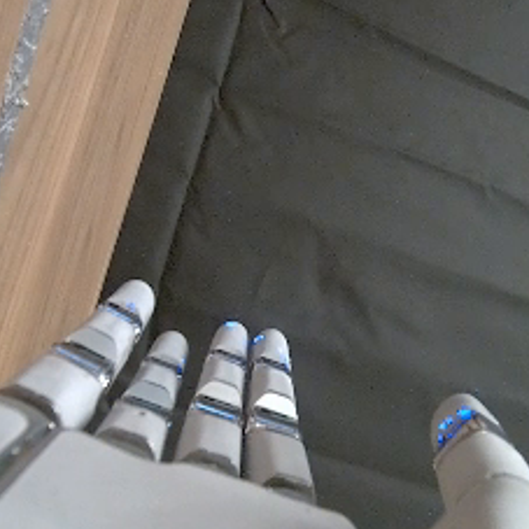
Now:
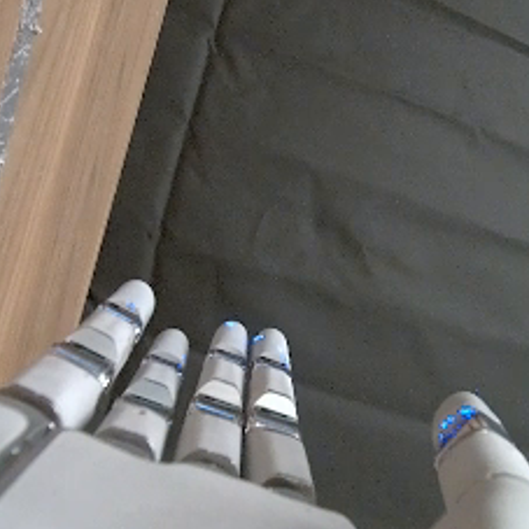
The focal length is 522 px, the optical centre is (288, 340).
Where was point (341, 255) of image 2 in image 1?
[346, 314]
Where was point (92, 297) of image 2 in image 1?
hidden
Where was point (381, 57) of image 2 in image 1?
[387, 114]
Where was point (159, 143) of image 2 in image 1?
[160, 200]
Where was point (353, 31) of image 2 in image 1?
[358, 89]
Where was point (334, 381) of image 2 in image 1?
[338, 445]
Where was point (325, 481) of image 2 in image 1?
out of view
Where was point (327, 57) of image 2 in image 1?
[332, 114]
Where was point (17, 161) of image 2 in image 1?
out of view
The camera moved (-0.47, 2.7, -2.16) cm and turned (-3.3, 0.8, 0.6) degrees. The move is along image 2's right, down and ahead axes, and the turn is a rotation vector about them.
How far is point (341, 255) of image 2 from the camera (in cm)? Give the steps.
Same point in image 1: (346, 314)
Lens distortion: small, but non-square pixels can throw off triangulation
Depth ~ 54.5 cm
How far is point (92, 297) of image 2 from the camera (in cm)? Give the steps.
Same point in image 1: hidden, so can't triangulate
Depth ~ 52.3 cm
